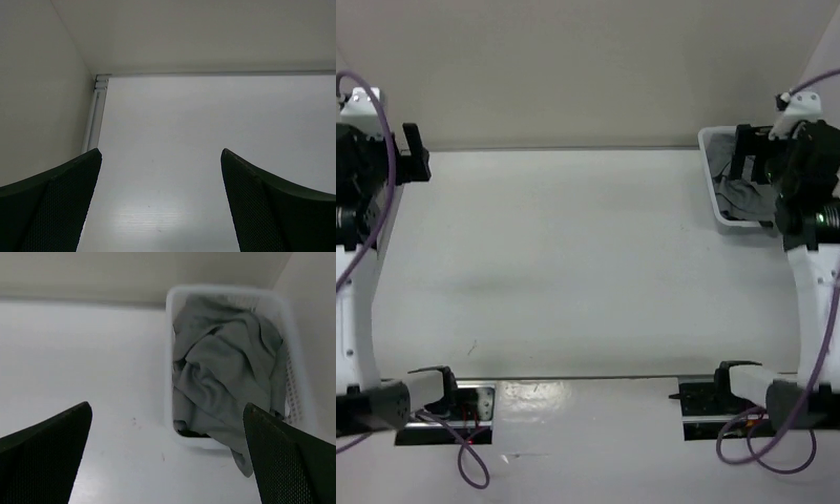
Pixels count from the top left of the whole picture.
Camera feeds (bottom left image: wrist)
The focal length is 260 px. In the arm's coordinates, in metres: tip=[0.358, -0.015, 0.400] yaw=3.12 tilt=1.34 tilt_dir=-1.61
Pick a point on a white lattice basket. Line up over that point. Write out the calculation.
White lattice basket: at (168, 349)
Where the gripper would land: (160, 476)
Error right in the picture ~ 0.006 m
Error up in the picture ~ 0.215 m
Picture right, in the arm's axes = (cos(yaw), sin(yaw)) = (cos(3.12), sin(3.12)) = (-1.000, 0.022)
Picture up, in the arm's axes = (-sin(yaw), cos(yaw)) = (-0.022, -1.000)
Move = error right * picture right + error up * picture up = 0.006 * (-1.000, 0.022) + 0.215 * (-0.022, -1.000) = (-0.011, -0.215) m
New position = tip + move = (0.358, -0.015) + (-0.011, -0.215) = (0.347, -0.230) m
Length of the move = sqrt((-0.011)**2 + (-0.215)**2) = 0.215 m
Lined up before the move (within 0.02 m)? 0.215 >= 0.02, so no
